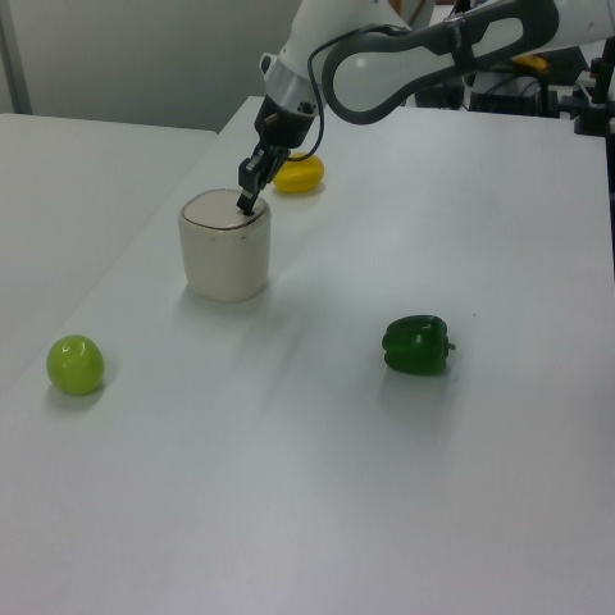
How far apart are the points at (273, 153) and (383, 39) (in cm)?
24.9
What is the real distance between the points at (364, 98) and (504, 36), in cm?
15.8
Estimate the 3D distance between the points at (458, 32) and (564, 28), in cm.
11.1
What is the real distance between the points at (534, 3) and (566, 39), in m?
0.062
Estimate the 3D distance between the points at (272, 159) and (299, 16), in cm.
19.9
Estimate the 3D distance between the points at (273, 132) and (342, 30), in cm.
16.4
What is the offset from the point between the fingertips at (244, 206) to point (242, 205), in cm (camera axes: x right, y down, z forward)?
-0.3, 0.0, -1.5
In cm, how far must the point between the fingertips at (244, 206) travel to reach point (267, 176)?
7.7
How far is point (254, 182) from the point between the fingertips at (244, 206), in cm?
8.3
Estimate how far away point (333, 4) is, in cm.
95.3
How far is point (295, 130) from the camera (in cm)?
106.3
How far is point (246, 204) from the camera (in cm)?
116.2
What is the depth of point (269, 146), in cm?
108.0
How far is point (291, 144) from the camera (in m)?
1.078
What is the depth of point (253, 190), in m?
1.123
